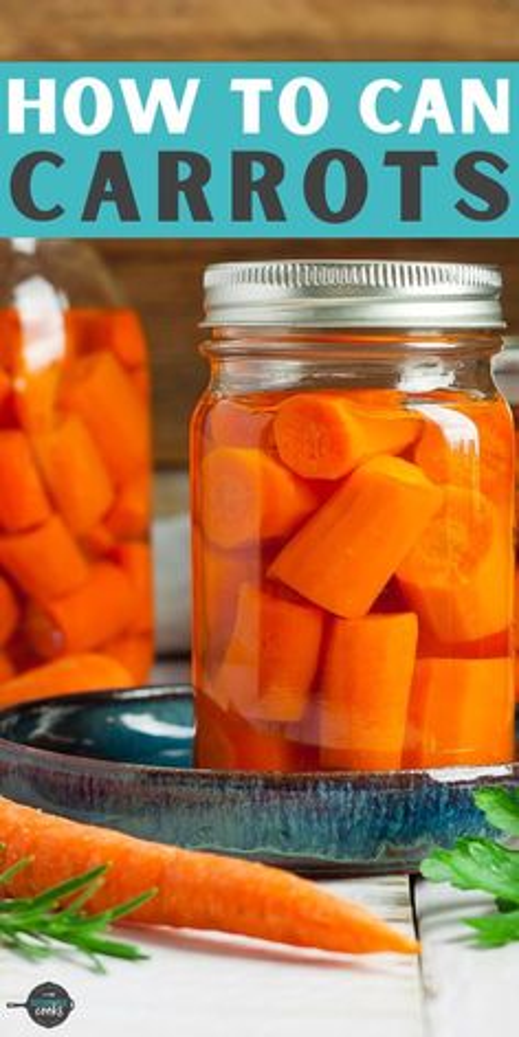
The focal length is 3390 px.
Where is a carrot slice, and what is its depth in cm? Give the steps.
Position in the image: (359, 537)
Endpoints: (304, 596), (421, 473)
Apparent size = √((421 - 304)² + (596 - 473)²) = 170 px
Actual size ≈ 3.9 cm
Distance from the camera = focal length · actual size / apparent size = 3390 · 3.9 / 170 = 77.8 cm
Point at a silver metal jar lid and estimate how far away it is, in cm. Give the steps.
Position in the image: (352, 295)
Endpoints: (205, 293), (500, 295)
Apparent size = √((500 - 205)² + (295 - 293)²) = 295 px
Actual size ≈ 7.0 cm
Distance from the camera = focal length · actual size / apparent size = 3390 · 7.0 / 295 = 80.4 cm
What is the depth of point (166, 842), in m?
0.779
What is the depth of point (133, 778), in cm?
78.2
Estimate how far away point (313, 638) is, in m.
0.794
